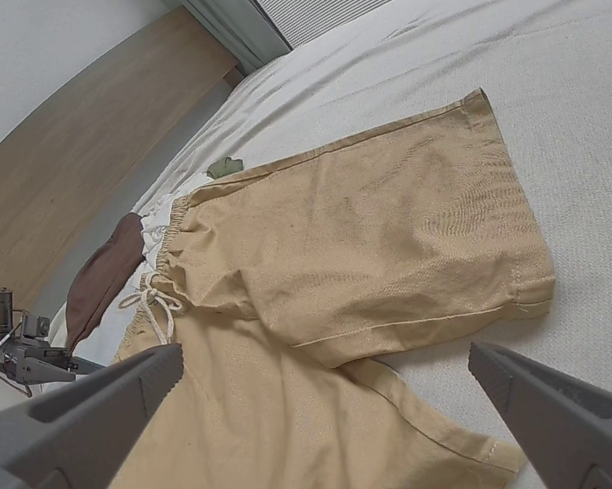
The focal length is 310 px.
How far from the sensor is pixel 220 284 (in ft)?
1.033

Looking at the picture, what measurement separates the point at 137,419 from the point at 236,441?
18.4 centimetres

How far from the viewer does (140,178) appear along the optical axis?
41.33 inches

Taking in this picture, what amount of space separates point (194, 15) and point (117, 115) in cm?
60.9

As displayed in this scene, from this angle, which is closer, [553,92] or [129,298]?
[553,92]

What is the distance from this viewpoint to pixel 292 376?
0.719 feet

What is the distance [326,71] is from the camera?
0.631 metres

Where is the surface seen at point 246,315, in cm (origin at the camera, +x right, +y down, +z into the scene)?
(-5.6, 6.8, 29.3)

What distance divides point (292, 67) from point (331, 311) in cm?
91.8

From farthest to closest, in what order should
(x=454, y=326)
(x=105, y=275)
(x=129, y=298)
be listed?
(x=105, y=275)
(x=129, y=298)
(x=454, y=326)

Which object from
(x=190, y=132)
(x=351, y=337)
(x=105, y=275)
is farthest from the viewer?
(x=190, y=132)

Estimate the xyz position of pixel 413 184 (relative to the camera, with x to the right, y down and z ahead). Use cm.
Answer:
(9.5, -5.1, 25.9)

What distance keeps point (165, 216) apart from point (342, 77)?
42.2 centimetres

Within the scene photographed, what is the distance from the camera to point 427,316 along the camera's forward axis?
16.5cm

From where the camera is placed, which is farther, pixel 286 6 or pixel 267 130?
pixel 286 6

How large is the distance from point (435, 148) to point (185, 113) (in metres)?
1.165

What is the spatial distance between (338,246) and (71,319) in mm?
636

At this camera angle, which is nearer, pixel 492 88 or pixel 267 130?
pixel 492 88

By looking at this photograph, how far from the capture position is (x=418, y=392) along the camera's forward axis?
16.7cm

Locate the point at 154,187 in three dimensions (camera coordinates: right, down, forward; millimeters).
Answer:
(-490, -171, 931)

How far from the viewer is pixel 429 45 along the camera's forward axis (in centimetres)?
40.2

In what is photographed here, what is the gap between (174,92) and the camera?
3.603 ft

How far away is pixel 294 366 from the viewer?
8.80 inches
